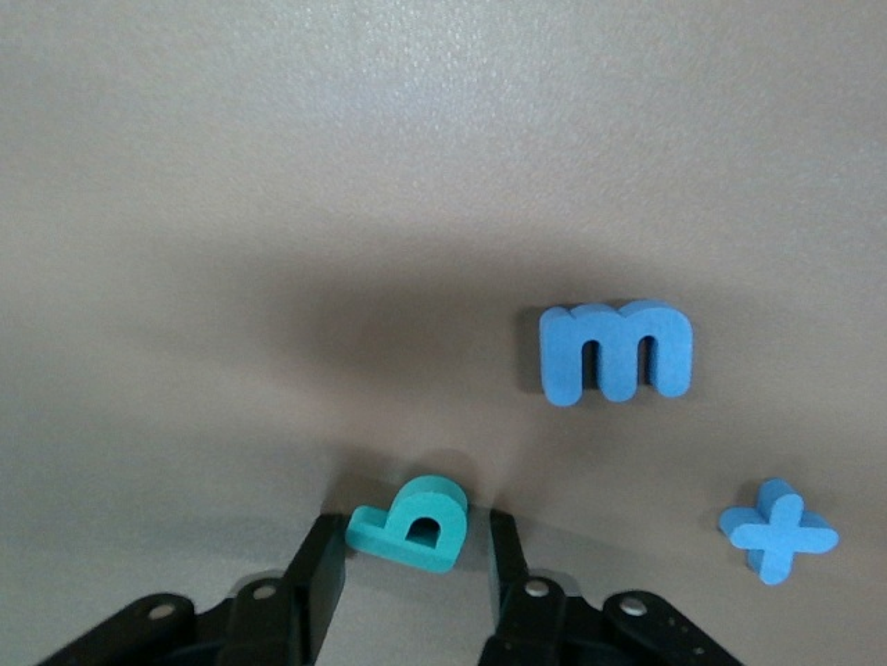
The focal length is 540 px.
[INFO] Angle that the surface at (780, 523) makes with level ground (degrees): 3
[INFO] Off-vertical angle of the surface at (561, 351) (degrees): 89
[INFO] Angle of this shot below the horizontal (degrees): 73
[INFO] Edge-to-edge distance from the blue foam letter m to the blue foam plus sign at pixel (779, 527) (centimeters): 4
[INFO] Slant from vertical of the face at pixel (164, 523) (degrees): 90
